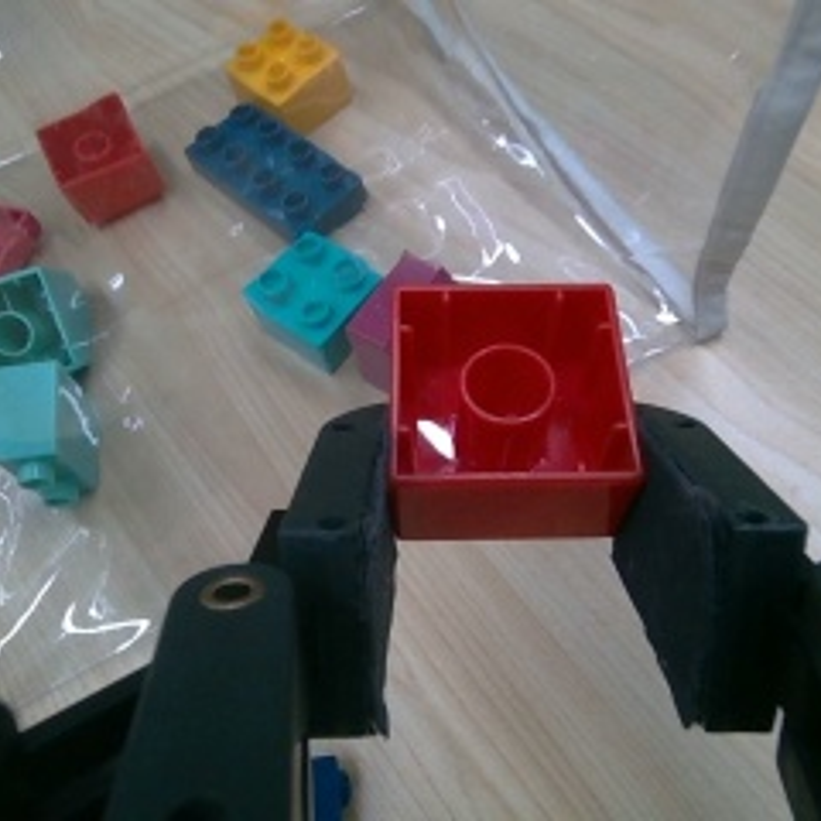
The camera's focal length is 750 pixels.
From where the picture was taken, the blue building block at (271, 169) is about 254 millimeters away.
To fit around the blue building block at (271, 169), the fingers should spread 31 millimeters.
